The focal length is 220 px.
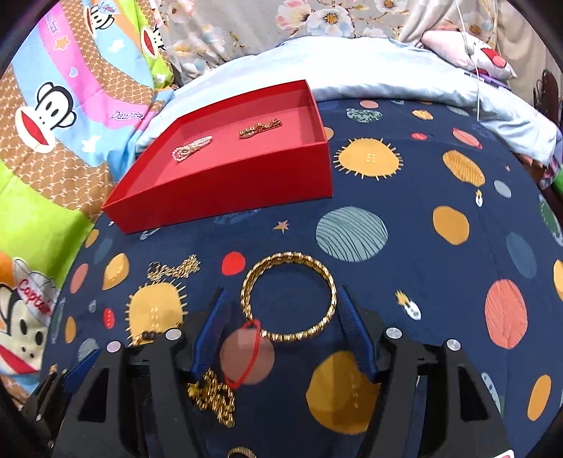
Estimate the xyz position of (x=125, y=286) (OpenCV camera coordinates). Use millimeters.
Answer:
(-151, 48, 166)

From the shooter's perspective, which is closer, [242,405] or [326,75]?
[242,405]

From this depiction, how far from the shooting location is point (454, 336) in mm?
85

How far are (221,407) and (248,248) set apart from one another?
0.366ft

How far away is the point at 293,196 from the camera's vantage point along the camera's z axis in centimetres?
16.8

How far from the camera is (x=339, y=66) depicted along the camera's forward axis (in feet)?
1.25

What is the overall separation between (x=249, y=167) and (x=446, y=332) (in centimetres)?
16.5

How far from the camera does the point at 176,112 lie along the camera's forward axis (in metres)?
0.40

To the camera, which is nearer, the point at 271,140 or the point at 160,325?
the point at 160,325

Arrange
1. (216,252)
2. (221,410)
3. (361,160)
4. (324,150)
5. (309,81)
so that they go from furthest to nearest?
(309,81)
(361,160)
(216,252)
(324,150)
(221,410)

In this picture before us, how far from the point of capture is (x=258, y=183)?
0.520ft

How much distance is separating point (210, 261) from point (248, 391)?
9.9 centimetres

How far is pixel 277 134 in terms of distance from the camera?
0.871 feet

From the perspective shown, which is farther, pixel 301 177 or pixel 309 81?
pixel 309 81

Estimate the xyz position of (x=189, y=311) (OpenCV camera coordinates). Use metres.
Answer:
(-0.066, 0.053, 0.137)

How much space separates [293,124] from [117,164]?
367 millimetres

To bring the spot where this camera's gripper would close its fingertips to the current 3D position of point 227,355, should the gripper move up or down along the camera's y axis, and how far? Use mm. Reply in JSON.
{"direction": "down", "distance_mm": 35}

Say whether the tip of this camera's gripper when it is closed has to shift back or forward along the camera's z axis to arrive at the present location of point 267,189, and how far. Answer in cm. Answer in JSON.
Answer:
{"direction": "forward", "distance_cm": 3.3}

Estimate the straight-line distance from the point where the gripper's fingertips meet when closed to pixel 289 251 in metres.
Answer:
0.03

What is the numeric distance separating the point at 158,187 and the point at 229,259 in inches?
3.42

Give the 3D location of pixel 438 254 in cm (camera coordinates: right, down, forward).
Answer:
(10.4, 1.2, 11.8)

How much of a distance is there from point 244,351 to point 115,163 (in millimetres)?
451

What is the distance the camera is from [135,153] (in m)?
0.37

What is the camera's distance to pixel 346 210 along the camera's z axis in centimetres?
15.8

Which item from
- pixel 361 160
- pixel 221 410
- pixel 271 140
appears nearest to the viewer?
pixel 221 410

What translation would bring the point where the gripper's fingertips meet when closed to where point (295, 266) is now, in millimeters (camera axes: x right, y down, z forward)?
(7, -17, 11)

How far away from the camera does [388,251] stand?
0.13 metres
